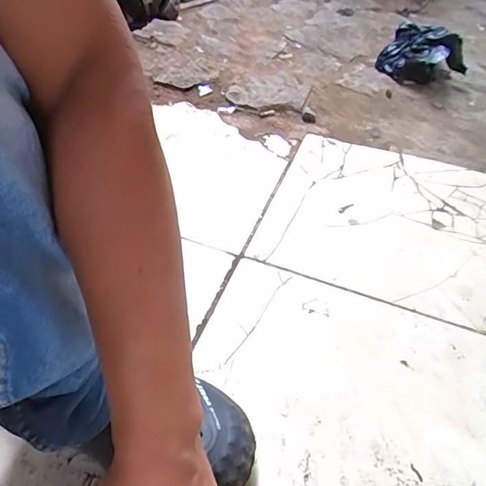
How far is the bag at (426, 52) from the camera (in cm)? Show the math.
Opposite edges: (375, 66), (466, 67)
Actual size ≈ 21.0 cm
Size in the image = sqrt((466 - 375)^2 + (67 - 66)^2) = 91 px
Focal length ≈ 400 px
Depth = focal length * actual size / size in the image = 400 * 21.0 / 91 = 92.3 cm
